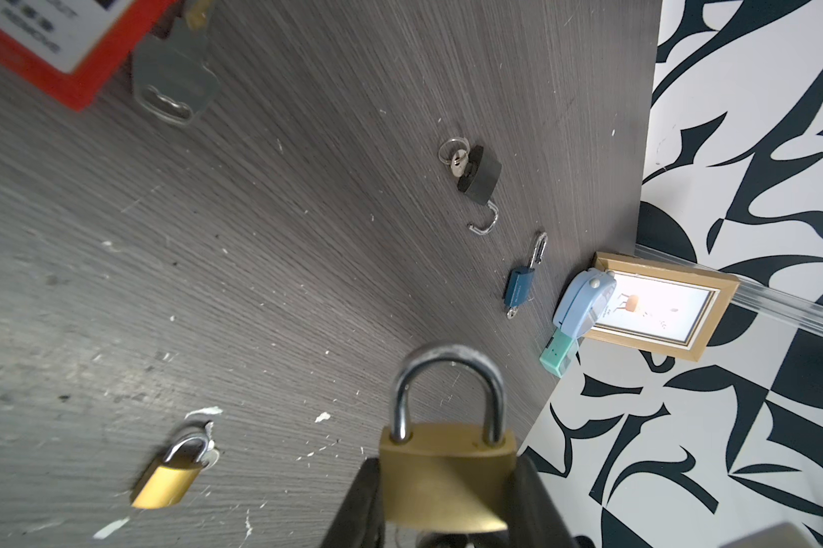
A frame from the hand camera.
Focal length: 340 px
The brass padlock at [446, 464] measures 35 millimetres across.
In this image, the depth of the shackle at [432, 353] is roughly 79 millimetres.
